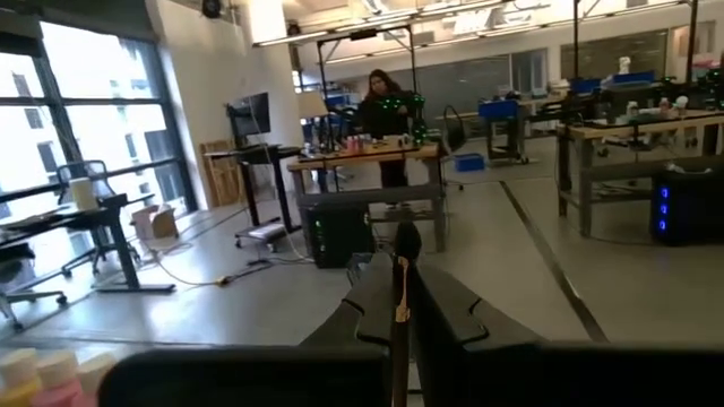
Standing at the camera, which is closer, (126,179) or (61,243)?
(61,243)

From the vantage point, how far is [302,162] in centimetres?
308.1

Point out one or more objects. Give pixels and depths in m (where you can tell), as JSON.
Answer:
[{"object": "thin paintbrush", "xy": [401, 295]}, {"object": "person", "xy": [382, 113], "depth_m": 3.141}]

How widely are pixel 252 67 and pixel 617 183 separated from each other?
5.209 m

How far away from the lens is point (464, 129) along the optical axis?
5744 millimetres

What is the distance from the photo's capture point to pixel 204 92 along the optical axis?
529.2 centimetres

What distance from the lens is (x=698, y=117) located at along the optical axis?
2.527 metres

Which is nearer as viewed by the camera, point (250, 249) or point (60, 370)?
point (60, 370)

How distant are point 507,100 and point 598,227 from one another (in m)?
2.843

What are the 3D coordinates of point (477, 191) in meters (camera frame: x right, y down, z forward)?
(1.405, -0.156, 4.718)

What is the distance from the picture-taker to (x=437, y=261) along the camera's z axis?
286.5cm

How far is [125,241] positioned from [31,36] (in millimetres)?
2227

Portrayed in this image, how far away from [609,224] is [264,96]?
3.263 metres

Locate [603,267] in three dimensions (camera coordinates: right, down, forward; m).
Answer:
(1.583, 0.430, 2.453)

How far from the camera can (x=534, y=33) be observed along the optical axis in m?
5.329

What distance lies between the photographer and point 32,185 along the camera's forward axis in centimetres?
328.3

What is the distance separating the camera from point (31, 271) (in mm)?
3020

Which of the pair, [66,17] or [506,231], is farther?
[66,17]
